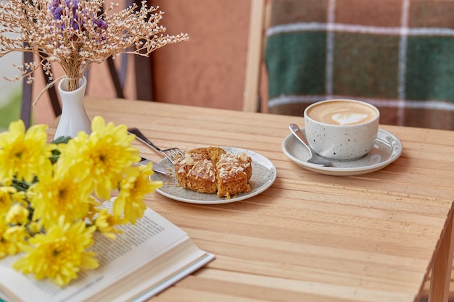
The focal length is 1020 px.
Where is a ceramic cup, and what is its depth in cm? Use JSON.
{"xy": [341, 128], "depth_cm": 133.0}
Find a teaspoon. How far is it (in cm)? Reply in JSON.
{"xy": [306, 143], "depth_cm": 139.7}
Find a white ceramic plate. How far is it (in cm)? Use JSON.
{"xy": [191, 196], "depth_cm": 125.6}
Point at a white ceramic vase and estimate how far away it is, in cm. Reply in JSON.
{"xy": [72, 111], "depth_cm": 130.3}
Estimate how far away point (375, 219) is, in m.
1.217
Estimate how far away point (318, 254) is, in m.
1.149
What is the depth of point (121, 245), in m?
1.118
